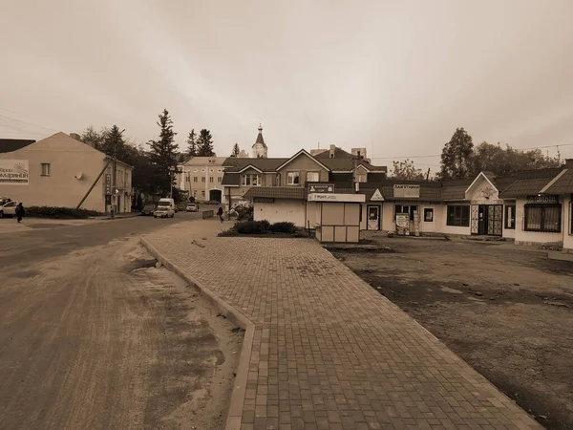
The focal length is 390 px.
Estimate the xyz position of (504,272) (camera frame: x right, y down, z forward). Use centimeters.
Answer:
(753, 199, 1361)

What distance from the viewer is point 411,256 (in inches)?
704

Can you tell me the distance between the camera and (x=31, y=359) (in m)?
5.31

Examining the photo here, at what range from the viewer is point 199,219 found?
151 feet

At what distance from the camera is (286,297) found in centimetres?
866

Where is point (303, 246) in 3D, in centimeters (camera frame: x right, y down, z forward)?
(82, 152, 1933)

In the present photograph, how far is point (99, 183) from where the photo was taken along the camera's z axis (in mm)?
46562

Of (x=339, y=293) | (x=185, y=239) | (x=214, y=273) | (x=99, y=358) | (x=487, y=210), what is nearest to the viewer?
(x=99, y=358)

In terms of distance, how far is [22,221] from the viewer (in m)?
33.0

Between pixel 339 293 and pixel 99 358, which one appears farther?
pixel 339 293

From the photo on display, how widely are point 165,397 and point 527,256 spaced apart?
19366 millimetres

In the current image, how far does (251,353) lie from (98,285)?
661 cm

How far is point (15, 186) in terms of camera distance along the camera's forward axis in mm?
44156

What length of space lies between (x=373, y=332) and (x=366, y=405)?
2570mm

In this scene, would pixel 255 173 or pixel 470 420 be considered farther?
pixel 255 173

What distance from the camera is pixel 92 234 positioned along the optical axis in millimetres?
24219

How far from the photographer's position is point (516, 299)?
9.65 metres

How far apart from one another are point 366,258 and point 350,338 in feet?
36.2

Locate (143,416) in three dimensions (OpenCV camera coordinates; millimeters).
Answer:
(-1464, 2062, 4043)

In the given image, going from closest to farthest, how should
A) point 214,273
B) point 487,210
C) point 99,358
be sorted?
point 99,358
point 214,273
point 487,210

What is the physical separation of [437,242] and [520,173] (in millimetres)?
6893

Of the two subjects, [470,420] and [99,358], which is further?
[99,358]

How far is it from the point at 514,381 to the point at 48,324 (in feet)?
23.9
